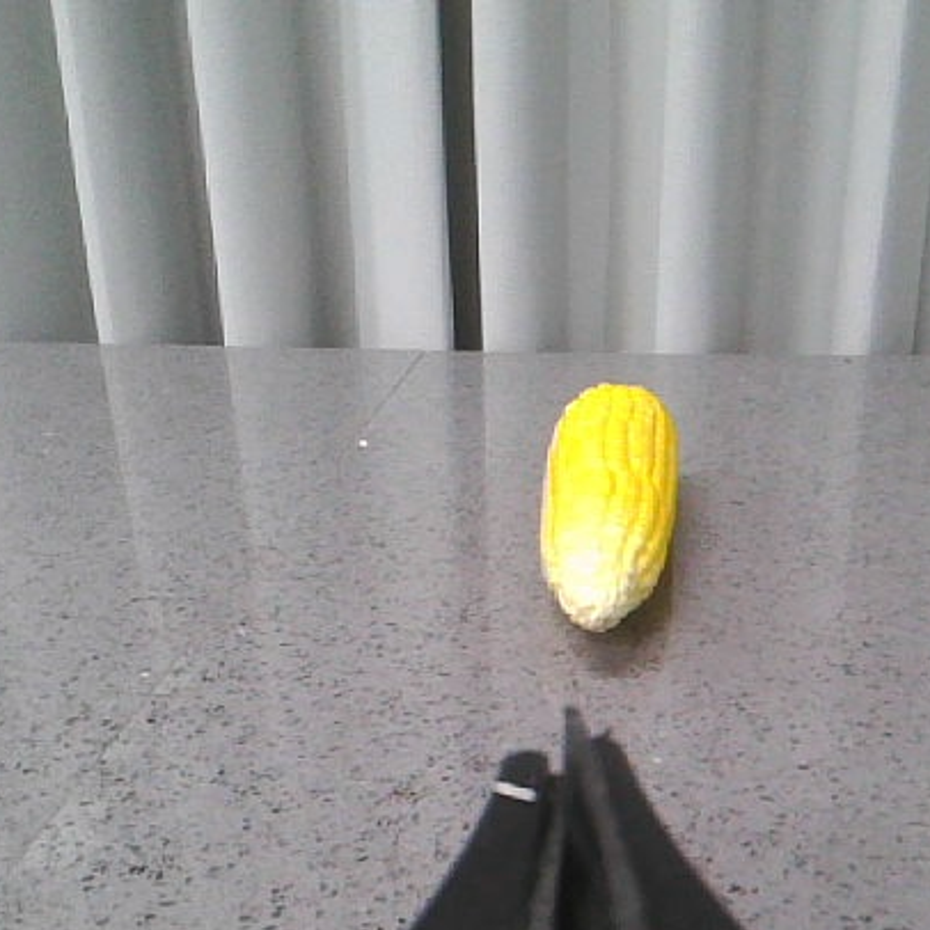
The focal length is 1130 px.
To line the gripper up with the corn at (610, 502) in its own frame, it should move 1.6 centimeters right and 5.2 centimeters down.
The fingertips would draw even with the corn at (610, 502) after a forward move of 24.9 centimeters.
